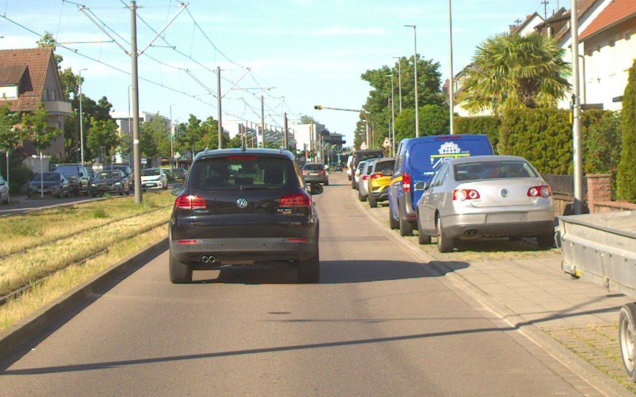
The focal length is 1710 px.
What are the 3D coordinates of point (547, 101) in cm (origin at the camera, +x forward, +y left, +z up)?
(5484, -734, 310)

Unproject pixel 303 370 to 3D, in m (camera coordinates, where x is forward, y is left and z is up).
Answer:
(12.38, 0.10, -1.24)

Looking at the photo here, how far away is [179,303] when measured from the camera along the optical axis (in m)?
18.1

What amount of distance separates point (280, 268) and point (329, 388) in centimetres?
896

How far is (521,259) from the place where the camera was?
79.0 ft

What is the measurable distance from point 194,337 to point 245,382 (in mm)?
3031

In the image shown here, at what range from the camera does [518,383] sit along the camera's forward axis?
38.1 feet

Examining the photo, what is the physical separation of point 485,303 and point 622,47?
49214 millimetres

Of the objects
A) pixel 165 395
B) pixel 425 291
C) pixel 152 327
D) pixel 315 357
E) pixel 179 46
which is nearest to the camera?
pixel 165 395

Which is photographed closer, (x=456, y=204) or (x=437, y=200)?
(x=456, y=204)

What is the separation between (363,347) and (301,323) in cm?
207

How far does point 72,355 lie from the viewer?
13.5 m

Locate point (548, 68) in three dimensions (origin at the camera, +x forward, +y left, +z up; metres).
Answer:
(53.84, -7.24, 4.07)

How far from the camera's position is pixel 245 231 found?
19862mm

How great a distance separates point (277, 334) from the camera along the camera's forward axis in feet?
49.3

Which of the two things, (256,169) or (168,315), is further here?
(256,169)

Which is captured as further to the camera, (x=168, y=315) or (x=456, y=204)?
(x=456, y=204)

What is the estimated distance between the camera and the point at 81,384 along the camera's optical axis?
11.7 metres

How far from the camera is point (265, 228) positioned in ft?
64.9

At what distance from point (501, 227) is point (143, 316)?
9855 mm

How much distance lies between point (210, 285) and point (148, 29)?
39637 millimetres

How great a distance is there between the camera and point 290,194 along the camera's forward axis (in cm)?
1999

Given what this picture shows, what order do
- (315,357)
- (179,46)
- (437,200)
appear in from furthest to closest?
(179,46) → (437,200) → (315,357)
